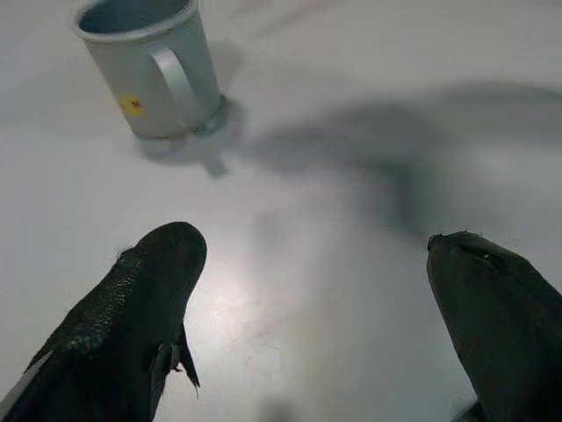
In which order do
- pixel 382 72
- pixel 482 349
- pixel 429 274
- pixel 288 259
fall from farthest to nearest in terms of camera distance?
pixel 382 72
pixel 288 259
pixel 429 274
pixel 482 349

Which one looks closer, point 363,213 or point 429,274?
point 429,274

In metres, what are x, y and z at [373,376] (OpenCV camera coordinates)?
(0.041, 0.078, 0.168)

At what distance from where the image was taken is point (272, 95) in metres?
0.290

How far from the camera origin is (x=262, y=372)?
0.173 meters

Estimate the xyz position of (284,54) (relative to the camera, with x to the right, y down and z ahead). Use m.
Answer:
(-0.001, -0.142, 0.325)

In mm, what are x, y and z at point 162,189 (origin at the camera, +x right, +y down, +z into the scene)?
(-81, -14, 237)

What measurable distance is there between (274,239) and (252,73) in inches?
6.56

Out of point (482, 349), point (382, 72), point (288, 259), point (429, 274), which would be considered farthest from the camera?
point (382, 72)

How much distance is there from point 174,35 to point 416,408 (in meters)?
0.235

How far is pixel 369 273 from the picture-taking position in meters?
0.198

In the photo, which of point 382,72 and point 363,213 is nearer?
point 363,213

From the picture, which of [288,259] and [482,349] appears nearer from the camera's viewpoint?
[482,349]

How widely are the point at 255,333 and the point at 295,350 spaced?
0.073 ft

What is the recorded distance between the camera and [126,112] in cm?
25.6

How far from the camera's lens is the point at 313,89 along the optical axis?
11.53 inches

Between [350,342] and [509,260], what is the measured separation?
0.119 meters

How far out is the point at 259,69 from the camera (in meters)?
0.312

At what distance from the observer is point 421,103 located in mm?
279

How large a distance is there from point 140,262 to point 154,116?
0.208 meters

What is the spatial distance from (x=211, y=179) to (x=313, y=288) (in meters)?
0.101

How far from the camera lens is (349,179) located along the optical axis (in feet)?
0.779

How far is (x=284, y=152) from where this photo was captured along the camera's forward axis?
0.253 metres
